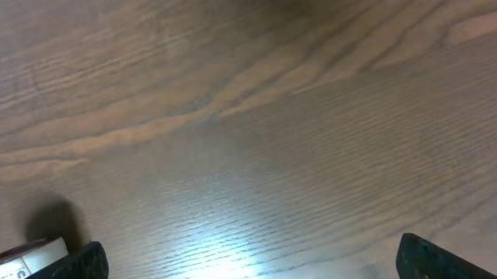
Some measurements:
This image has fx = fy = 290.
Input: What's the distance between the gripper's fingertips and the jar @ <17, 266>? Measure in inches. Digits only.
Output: 9.6
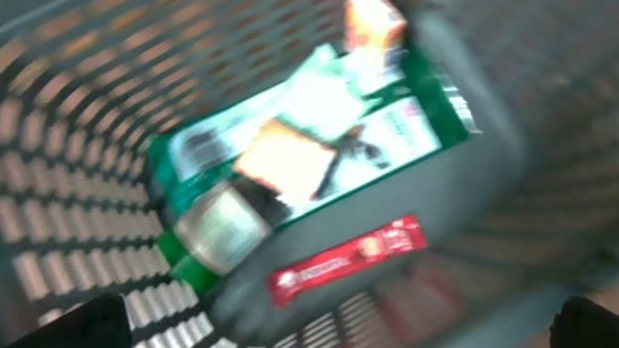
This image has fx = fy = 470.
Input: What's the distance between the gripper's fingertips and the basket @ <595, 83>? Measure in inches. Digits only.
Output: 13.7
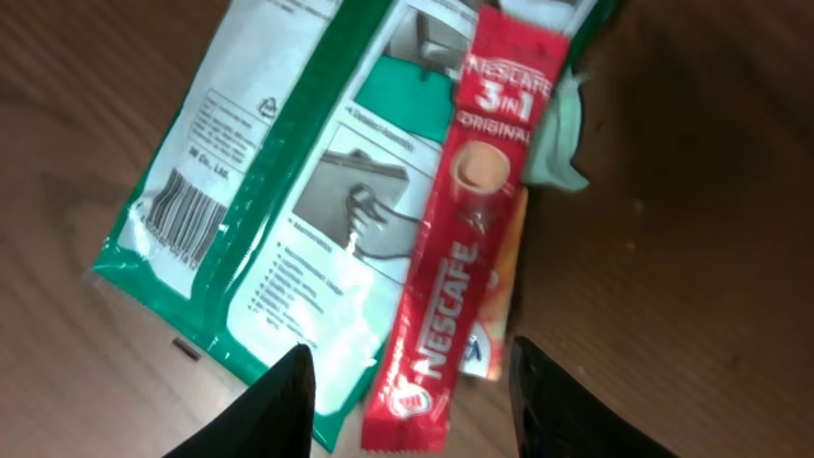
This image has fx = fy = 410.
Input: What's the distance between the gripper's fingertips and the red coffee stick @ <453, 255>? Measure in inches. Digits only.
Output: 2.1
